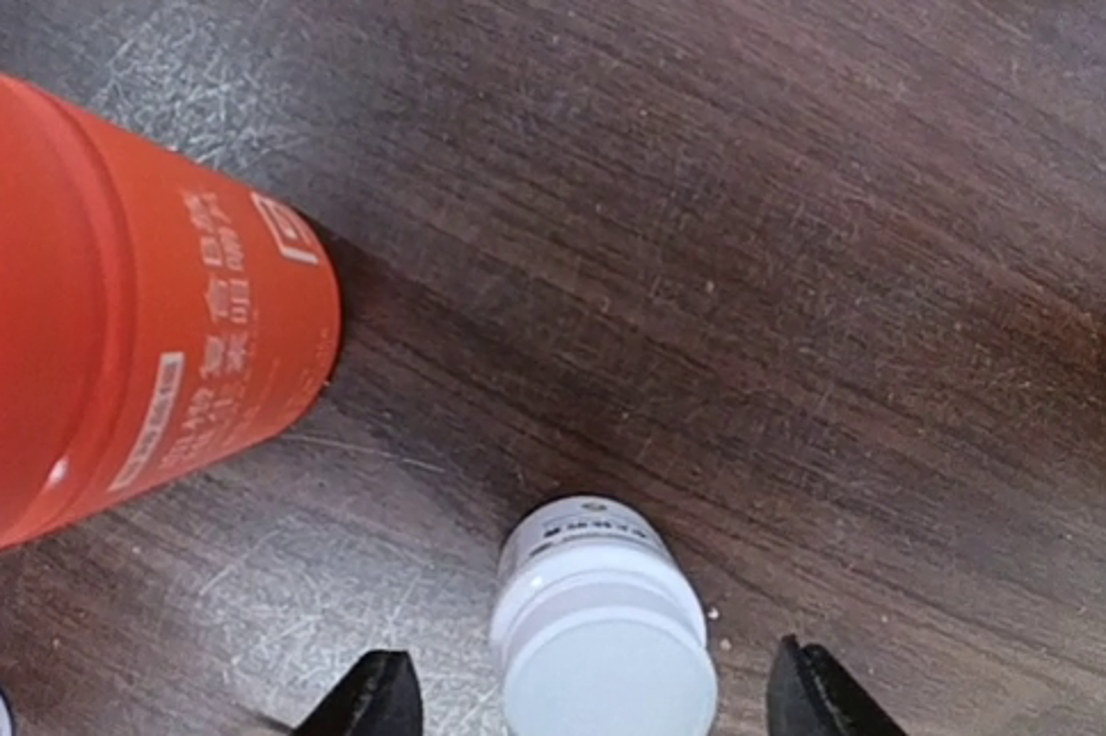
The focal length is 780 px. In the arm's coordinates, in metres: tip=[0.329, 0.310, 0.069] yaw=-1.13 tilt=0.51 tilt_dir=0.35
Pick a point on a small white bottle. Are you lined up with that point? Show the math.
Small white bottle: pixel (599, 632)
Spot straight below the gripper: (594, 688)
Gap right in the picture ≈ 0.000 m
Gap up in the picture ≈ 0.010 m
Picture right, in the arm's axes = (cos(yaw), sin(yaw)) = (cos(-1.13), sin(-1.13)) = (0.427, -0.904)
Picture up, in the arm's axes = (-sin(yaw), cos(yaw)) = (0.904, 0.427)
Move = gap right · picture right + gap up · picture up = 0.000 · (0.427, -0.904) + 0.010 · (0.904, 0.427) = (0.009, 0.004) m
Target = tip + move = (0.329, 0.310) + (0.009, 0.004) = (0.338, 0.314) m
Length of the move = √(0.009² + 0.004²) = 0.010 m
Lined up (within 0.02 m)? 0.010 < 0.02, so yes
